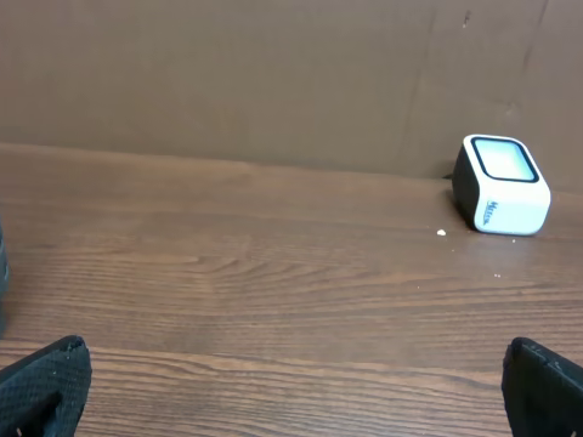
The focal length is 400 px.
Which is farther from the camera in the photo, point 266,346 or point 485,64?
point 485,64

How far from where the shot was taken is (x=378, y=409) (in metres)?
0.272

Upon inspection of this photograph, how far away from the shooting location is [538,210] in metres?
0.478

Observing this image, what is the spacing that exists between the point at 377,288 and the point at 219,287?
152 millimetres

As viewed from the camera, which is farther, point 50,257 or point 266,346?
point 50,257

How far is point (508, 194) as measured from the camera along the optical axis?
0.471 metres

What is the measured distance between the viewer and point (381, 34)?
54.3 centimetres

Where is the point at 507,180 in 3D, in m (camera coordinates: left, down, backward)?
(-0.264, -0.047, -0.482)

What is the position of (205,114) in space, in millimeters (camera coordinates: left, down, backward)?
(131, -159, -603)

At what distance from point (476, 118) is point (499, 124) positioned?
38 mm

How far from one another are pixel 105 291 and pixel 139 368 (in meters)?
0.094

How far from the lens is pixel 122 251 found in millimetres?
398

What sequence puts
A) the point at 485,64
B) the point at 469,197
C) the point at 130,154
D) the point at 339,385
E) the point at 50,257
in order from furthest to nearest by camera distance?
the point at 130,154 > the point at 485,64 > the point at 469,197 > the point at 50,257 > the point at 339,385

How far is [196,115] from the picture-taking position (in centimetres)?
60.5

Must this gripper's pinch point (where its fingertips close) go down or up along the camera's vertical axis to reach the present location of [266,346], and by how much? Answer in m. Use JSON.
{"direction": "down", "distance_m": 0.067}

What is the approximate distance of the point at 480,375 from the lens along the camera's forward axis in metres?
0.303

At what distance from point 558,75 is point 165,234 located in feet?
1.906

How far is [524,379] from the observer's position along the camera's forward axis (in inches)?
3.14

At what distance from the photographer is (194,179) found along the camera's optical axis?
1.831 ft

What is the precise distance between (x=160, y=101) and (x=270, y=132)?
0.171 m

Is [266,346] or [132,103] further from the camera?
[132,103]

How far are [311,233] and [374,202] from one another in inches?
5.08

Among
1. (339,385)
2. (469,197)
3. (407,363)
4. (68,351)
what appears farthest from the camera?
(469,197)

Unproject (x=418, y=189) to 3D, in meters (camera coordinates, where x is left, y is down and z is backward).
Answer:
(-0.190, -0.043, -0.591)

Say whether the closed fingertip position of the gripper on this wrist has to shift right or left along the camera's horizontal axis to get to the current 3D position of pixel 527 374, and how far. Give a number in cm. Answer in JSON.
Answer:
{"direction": "right", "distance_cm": 4.9}

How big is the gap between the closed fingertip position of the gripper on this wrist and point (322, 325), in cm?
24.8

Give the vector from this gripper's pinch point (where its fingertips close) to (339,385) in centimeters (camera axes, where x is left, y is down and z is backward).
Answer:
(-3.6, 8.8, -19.1)
